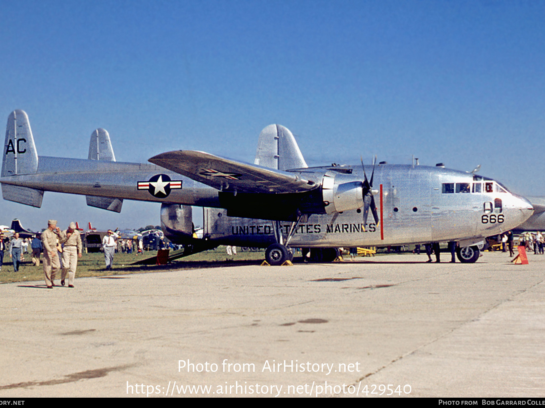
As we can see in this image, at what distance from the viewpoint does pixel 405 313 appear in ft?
27.3

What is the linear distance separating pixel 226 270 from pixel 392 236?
7.38m

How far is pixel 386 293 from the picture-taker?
436 inches

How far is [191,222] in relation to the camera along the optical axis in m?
27.7

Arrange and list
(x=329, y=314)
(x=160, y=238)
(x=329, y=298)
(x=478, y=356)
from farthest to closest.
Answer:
(x=160, y=238), (x=329, y=298), (x=329, y=314), (x=478, y=356)

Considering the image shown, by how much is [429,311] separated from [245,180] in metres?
13.0

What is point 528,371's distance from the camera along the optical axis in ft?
16.0

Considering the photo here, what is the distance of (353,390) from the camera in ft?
14.6

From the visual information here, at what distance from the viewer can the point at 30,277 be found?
716 inches

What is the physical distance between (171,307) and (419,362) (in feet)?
18.6

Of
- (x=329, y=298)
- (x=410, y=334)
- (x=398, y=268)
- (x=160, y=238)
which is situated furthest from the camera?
(x=160, y=238)

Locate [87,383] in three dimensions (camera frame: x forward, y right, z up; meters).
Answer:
(4.73, -1.73, -1.68)

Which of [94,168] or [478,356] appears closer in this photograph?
[478,356]

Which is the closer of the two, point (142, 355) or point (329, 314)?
point (142, 355)

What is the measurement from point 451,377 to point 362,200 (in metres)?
16.4

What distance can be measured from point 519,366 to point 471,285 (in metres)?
7.56

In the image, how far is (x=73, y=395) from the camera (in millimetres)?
4401

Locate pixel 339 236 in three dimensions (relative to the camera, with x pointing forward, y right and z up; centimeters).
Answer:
(2269, 300, -146)

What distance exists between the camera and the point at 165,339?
675cm

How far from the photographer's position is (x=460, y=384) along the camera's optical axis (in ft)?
14.8

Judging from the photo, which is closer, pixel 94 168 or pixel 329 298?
pixel 329 298

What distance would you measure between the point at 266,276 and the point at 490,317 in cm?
911

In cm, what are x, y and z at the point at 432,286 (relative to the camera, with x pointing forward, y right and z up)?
(1229, 386, -199)
